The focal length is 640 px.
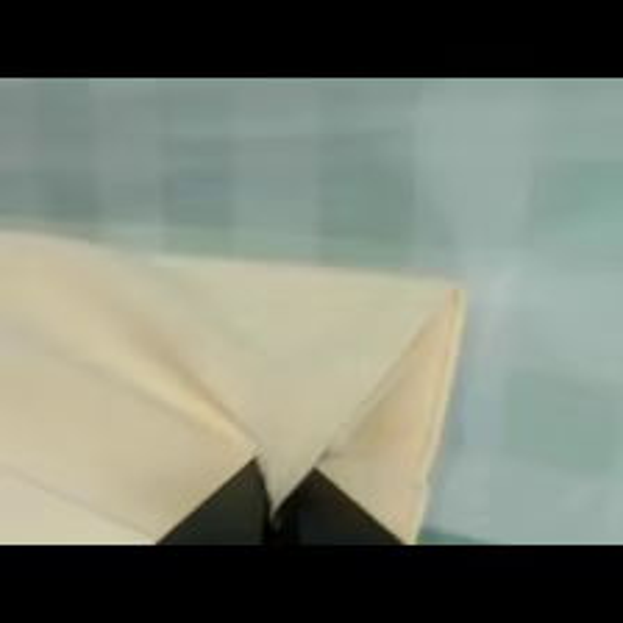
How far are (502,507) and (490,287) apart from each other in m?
0.092

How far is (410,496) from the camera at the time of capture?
0.271 metres

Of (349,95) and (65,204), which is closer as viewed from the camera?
(349,95)

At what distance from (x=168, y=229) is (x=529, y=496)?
0.194 m

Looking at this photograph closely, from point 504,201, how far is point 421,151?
3.5 centimetres

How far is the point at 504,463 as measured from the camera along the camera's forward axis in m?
0.253

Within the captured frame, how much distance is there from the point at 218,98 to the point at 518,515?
0.690 ft

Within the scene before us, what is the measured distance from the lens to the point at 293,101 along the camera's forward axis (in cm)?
24.9

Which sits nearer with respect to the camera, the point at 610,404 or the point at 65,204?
the point at 610,404

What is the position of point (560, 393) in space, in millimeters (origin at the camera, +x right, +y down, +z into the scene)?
(106, 17, 234)

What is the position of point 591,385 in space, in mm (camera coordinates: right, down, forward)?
(114, 14, 228)

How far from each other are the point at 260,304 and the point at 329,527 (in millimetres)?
154

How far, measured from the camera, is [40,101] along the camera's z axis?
31.3 centimetres

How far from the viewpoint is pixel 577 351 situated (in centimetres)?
22.7

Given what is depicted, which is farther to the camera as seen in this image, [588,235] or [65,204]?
[65,204]

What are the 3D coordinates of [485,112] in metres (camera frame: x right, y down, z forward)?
(0.073, -0.079, 0.217)

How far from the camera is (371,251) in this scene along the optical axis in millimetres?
252

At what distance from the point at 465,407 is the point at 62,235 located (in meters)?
0.219

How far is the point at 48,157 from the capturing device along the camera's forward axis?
12.68 inches

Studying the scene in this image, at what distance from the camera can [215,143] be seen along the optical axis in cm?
27.2

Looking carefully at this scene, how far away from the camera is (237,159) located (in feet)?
0.882
